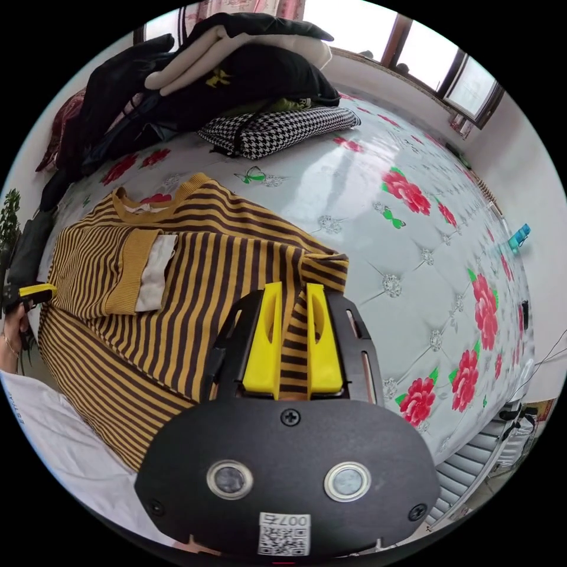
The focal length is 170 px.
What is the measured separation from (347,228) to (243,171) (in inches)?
6.41

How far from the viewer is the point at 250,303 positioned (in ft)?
0.317

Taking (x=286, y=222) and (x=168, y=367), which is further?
(x=286, y=222)

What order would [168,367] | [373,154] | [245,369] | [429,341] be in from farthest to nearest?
[373,154]
[429,341]
[168,367]
[245,369]

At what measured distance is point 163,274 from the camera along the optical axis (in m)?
0.120

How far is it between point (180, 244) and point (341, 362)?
0.160 meters

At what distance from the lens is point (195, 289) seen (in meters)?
0.129

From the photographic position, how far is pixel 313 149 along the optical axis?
0.742ft

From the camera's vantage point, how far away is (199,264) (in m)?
0.133

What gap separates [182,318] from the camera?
119 mm

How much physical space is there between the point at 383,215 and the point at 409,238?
0.159ft

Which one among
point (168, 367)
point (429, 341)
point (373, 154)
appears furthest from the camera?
point (373, 154)

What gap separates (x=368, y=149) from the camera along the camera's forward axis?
256mm

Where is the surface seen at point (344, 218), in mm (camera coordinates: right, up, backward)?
(72, 84, -182)

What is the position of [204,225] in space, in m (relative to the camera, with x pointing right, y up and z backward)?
(-0.077, 0.060, -0.142)

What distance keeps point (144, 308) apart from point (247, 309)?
0.103 metres

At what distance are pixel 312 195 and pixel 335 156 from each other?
0.131m

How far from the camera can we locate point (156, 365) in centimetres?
10.4

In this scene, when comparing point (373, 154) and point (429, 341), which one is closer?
point (429, 341)

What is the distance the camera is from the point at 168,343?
0.367 feet

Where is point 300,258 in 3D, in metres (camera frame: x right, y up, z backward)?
(0.013, 0.024, -0.133)
